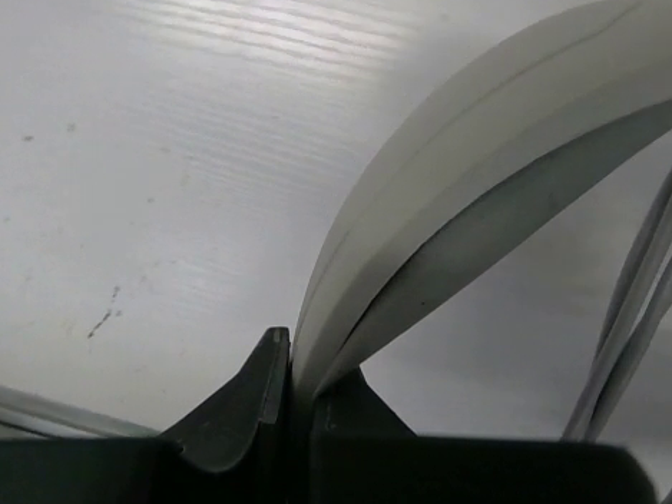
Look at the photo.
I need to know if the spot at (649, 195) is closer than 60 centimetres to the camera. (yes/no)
yes

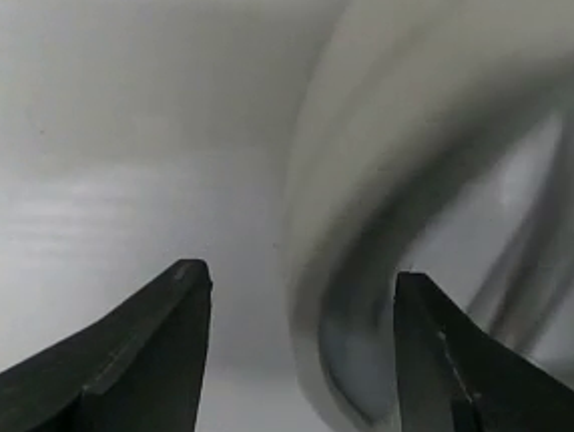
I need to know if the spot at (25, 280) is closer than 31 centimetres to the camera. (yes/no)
yes

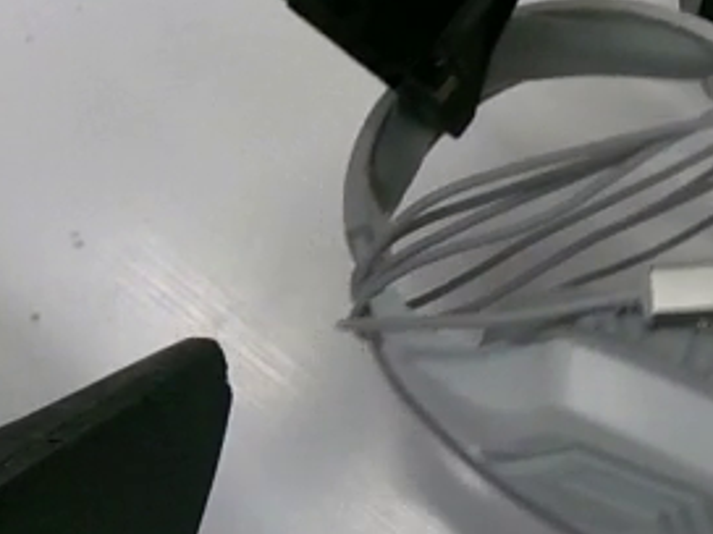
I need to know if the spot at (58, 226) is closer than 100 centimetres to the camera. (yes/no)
yes

